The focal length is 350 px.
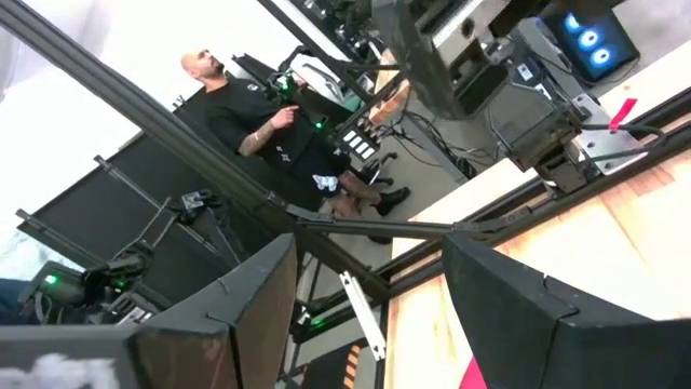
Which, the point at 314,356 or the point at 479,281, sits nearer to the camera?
the point at 479,281

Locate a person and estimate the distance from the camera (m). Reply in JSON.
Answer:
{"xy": [260, 124], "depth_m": 2.114}

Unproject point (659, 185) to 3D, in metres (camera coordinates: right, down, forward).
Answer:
(0.360, -0.009, 0.396)

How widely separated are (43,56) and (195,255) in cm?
199.3

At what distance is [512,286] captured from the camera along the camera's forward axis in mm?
70

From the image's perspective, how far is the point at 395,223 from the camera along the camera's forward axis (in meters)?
0.532

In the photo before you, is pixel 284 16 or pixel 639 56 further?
pixel 639 56

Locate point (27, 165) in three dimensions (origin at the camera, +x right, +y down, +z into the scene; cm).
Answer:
(-252.6, -21.6, 277.6)

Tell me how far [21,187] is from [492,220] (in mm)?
3506

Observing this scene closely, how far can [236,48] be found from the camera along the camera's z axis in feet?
11.112

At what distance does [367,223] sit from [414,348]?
0.201 metres

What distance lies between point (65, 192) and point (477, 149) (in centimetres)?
215.4

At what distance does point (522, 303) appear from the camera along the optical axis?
0.067m

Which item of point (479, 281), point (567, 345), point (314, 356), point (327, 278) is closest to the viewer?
point (567, 345)

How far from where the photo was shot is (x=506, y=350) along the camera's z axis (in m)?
0.073

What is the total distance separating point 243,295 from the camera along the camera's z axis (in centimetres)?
6.7

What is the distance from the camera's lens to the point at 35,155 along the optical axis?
281.5cm

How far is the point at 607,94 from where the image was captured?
53.9 cm
